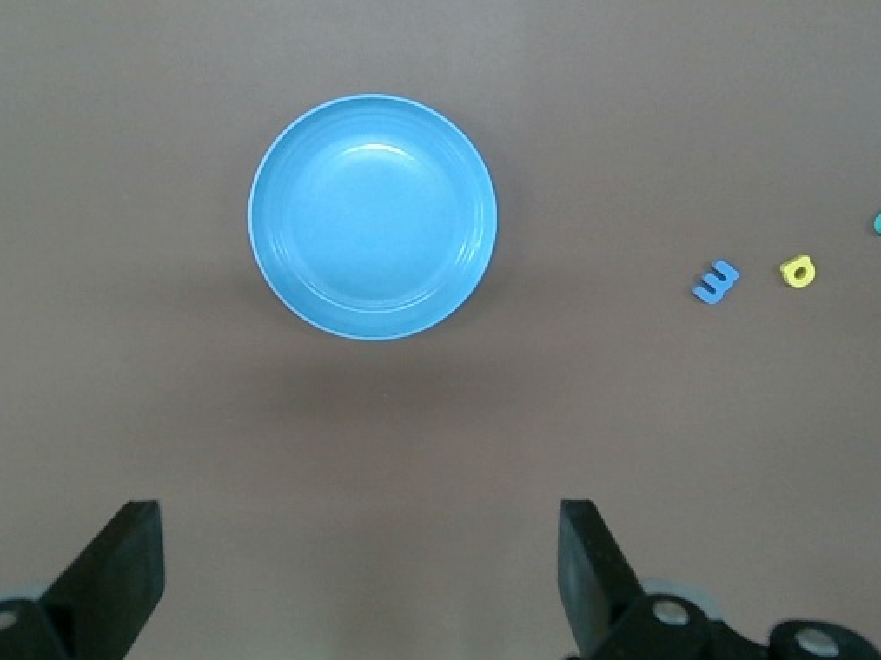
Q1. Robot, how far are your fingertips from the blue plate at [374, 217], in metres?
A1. Roughly 0.40 meters

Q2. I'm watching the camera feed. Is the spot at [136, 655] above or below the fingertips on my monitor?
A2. Below

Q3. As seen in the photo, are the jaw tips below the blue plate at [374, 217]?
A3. Yes

